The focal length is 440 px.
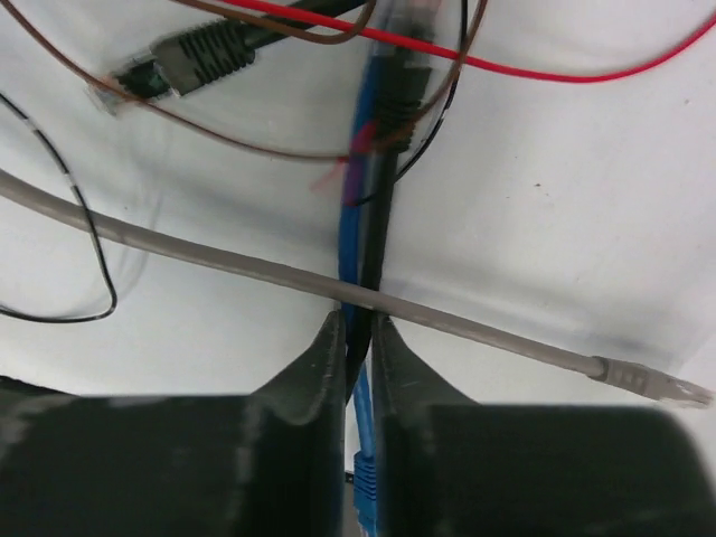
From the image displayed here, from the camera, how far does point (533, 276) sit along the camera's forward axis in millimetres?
147

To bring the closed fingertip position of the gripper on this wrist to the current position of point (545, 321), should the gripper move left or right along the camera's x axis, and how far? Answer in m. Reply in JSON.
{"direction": "right", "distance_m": 0.066}

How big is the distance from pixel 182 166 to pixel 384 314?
7.5cm

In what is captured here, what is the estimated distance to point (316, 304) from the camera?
0.485 ft

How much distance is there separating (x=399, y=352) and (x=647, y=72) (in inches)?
4.15

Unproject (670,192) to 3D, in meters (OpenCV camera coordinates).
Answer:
(0.097, -0.025, 0.136)

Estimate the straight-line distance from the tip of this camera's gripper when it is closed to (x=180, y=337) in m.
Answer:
0.06

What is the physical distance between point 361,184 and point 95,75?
7.7 cm

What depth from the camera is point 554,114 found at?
12.5 centimetres

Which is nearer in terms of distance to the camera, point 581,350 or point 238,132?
point 238,132

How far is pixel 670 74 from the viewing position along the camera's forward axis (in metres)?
0.12

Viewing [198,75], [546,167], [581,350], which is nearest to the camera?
[198,75]

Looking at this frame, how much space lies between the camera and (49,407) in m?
0.03

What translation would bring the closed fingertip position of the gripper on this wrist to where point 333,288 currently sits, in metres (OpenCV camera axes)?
(-0.007, -0.012, -0.019)

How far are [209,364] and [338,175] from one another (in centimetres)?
8.2

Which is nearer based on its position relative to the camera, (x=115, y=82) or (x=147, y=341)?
(x=115, y=82)

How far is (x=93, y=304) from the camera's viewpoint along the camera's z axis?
14.5 cm

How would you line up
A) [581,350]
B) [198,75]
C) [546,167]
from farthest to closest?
[581,350], [546,167], [198,75]

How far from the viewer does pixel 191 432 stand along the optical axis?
0.03 metres

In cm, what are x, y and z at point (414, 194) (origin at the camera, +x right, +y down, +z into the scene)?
(1.6, -2.3, 13.3)

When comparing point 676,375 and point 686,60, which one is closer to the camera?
point 686,60

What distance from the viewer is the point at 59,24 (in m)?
0.11

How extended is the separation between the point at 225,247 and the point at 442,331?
7.8 cm

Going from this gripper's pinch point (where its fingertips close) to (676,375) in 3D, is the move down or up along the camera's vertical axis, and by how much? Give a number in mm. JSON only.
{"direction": "down", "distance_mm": 23}

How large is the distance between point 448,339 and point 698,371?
3.95 inches

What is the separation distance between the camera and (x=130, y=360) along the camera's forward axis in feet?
0.51

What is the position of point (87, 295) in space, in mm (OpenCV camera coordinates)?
(-91, 8, 143)
